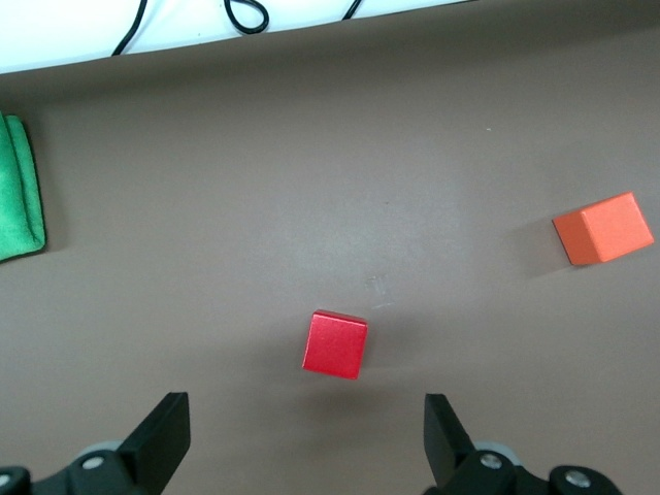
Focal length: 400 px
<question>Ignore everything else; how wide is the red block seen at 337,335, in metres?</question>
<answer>Looks like 0.048 metres.</answer>
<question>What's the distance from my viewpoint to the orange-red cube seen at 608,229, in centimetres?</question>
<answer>I'd say 34.2 centimetres.</answer>
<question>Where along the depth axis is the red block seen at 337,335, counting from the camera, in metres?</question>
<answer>It's roughly 0.340 metres from the lens.</answer>
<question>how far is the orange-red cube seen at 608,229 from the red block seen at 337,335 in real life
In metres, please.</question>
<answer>roughly 0.251 metres</answer>
